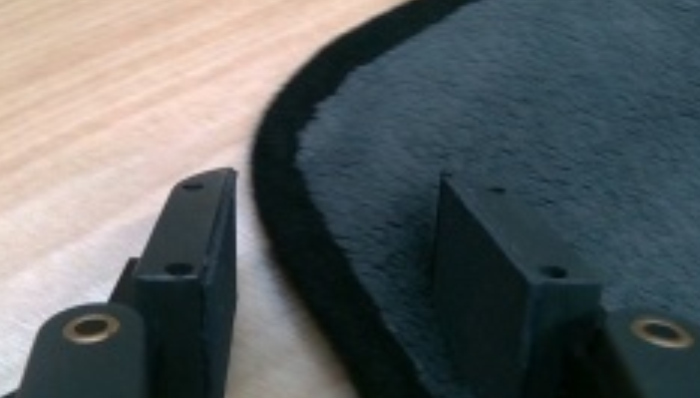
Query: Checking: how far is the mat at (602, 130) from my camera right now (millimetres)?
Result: 135 millimetres
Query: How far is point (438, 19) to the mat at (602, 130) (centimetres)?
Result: 4.1 centimetres
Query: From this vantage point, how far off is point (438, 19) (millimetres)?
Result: 144 millimetres
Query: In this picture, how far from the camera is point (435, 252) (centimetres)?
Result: 11.5 centimetres
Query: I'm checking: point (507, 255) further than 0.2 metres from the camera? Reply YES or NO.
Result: NO
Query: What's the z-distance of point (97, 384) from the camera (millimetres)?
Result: 59 millimetres
